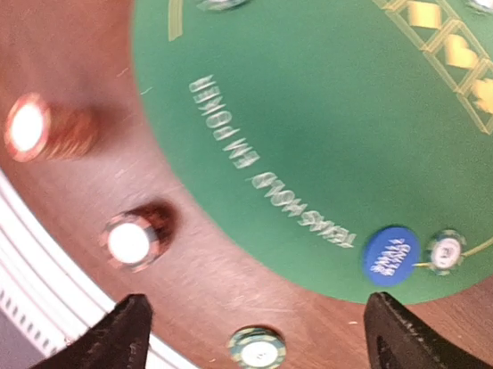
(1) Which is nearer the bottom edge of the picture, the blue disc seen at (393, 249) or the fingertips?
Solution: the fingertips
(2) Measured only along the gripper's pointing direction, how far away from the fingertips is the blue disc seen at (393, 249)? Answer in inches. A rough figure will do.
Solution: 4
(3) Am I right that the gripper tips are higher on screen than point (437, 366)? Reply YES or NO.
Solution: YES
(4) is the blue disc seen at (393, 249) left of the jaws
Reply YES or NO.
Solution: NO
